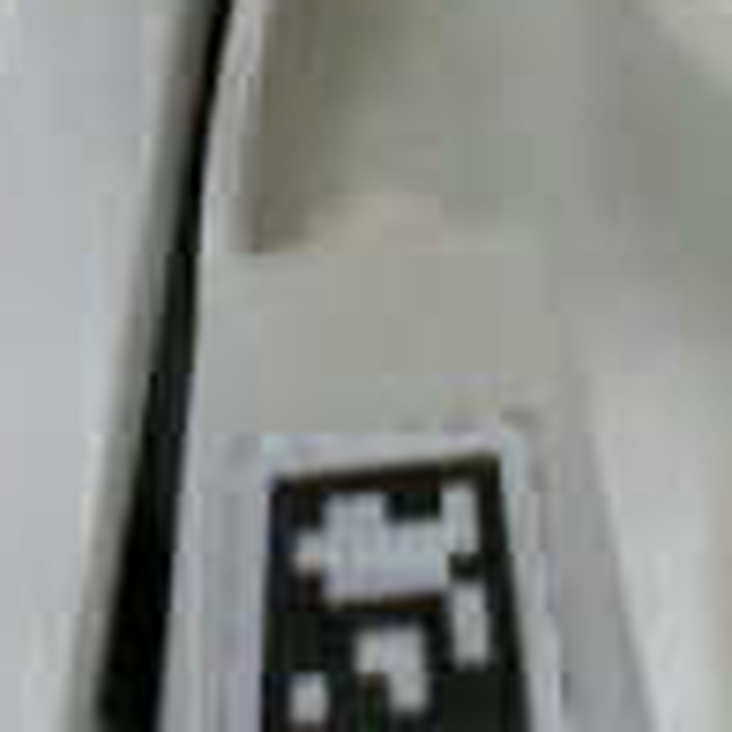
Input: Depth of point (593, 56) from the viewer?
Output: 142 mm.
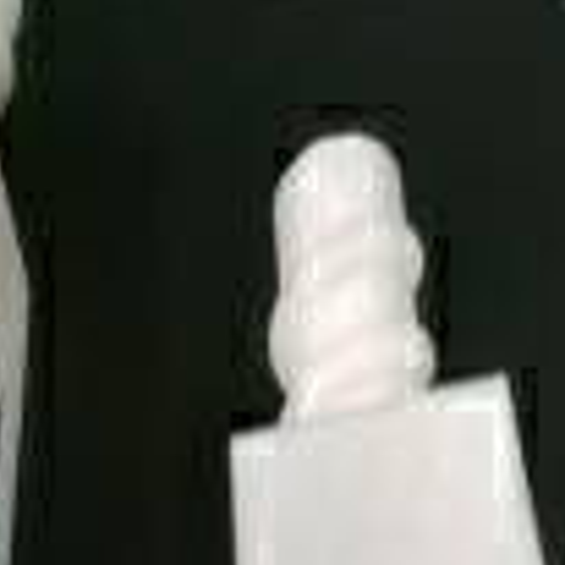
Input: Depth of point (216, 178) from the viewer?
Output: 175 mm.
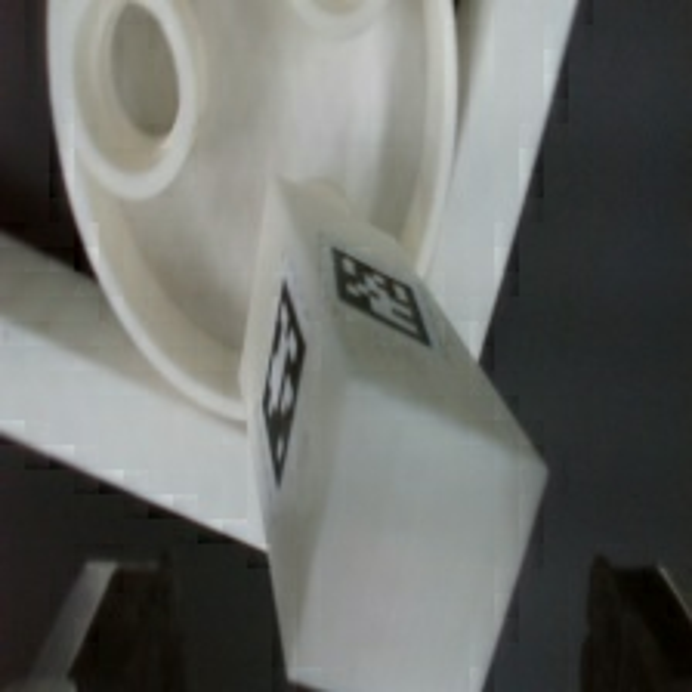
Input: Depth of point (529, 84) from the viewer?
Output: 132 mm.
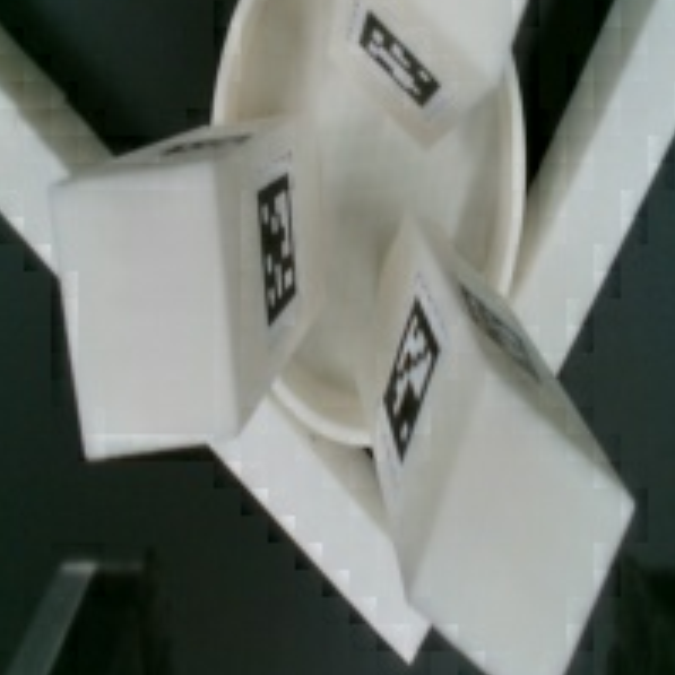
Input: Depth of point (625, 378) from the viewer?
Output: 210 mm.
